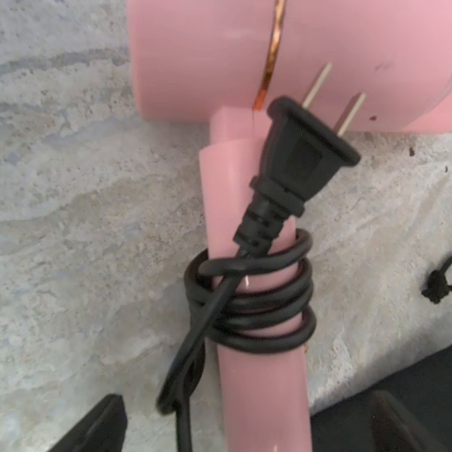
**Question:** After rotating the photo 90 degrees counterclockwise, is the pink hair dryer located at 235,35 higher or lower than the black plug located at 306,151?
**Answer:** lower

**Question:** If a marble started at the black plug located at 306,151 and rolled straight toward the left edge of the photo, would it cross the photo's centre line?
**Answer:** yes

